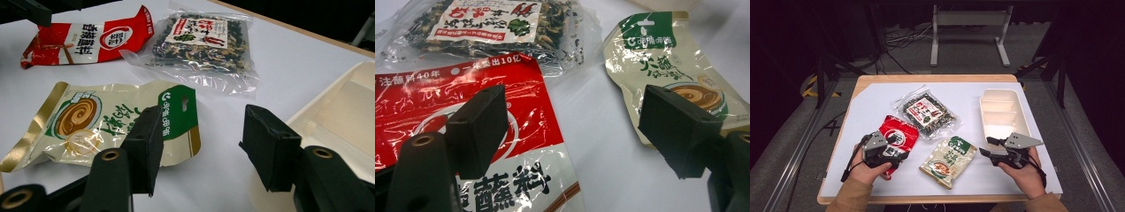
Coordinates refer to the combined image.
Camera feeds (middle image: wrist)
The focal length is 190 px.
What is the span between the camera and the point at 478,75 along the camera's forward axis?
181 millimetres

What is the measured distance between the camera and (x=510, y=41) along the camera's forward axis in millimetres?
210

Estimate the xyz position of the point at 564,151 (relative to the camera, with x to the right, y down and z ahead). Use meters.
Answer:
(0.002, 0.038, 0.163)

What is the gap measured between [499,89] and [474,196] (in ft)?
0.275

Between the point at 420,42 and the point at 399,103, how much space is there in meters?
0.082

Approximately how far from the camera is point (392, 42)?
8.21 inches

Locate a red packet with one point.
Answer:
(529, 109)

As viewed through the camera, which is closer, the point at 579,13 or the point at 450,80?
the point at 450,80

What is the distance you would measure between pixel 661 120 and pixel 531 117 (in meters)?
0.114

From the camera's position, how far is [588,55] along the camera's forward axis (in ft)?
0.717

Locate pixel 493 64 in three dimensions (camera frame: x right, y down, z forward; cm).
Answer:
(-6.8, -4.0, 18.6)

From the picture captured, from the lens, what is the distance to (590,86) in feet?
0.696

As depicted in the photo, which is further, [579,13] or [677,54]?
[579,13]

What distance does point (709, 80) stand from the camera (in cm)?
20.6

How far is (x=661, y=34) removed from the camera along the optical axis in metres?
0.246

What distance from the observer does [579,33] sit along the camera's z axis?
240mm

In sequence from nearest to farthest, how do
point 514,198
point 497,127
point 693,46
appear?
point 497,127 → point 514,198 → point 693,46

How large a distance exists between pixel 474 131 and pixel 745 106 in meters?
0.242
